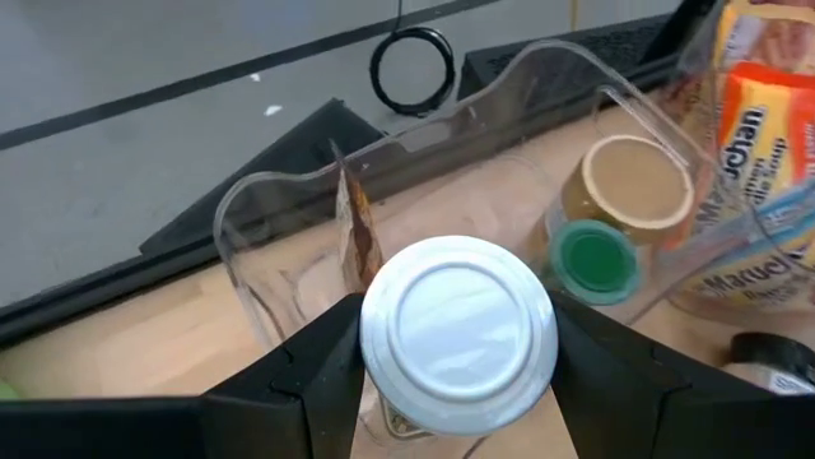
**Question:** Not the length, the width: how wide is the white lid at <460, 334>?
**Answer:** 0.044 meters.

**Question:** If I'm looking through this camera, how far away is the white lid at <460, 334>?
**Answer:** 0.091 meters.

